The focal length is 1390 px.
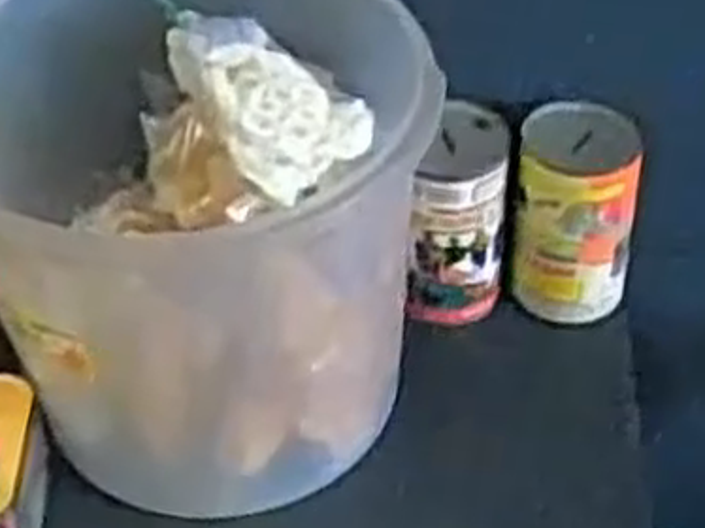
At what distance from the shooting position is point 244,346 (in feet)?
2.75

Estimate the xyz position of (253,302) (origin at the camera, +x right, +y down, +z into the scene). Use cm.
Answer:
(-5.5, 2.2, 78.9)

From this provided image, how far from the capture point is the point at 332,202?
742 millimetres

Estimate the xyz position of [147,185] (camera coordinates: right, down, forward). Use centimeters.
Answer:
(-13.6, -5.2, 95.2)

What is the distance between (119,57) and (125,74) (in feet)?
0.04

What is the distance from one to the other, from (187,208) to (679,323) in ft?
1.38

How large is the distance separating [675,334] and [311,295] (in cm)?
44.3

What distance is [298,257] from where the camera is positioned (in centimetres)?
75.8

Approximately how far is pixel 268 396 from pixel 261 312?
3.67 inches

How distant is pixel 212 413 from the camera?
87.4 centimetres

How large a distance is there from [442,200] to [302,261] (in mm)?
213

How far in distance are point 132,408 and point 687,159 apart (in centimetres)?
42.5

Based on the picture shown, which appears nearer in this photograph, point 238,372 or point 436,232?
point 238,372

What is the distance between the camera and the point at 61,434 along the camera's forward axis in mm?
897

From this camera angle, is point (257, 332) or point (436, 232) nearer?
point (257, 332)

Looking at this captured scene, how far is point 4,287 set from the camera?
0.81 metres

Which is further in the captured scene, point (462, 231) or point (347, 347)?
point (462, 231)

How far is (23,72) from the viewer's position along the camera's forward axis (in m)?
0.91

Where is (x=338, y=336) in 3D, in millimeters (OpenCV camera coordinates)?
(-8, 43, 825)

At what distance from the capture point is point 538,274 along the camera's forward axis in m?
1.00

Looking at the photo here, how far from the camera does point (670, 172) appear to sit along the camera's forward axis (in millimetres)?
999
